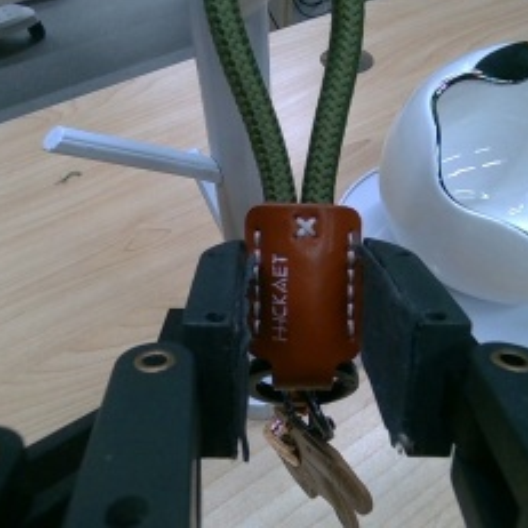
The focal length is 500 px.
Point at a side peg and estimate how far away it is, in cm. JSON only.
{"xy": [129, 154], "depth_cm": 13.6}
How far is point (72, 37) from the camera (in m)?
1.752
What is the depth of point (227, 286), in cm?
8.5
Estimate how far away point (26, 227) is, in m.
0.330
